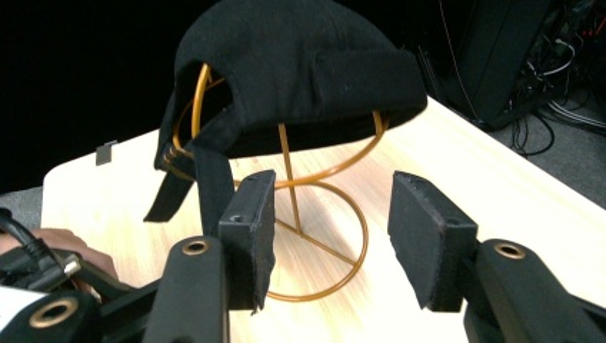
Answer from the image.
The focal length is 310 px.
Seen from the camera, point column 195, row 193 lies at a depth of 42 cm.
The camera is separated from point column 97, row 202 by 42 cm.
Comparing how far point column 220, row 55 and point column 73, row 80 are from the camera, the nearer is point column 220, row 55.
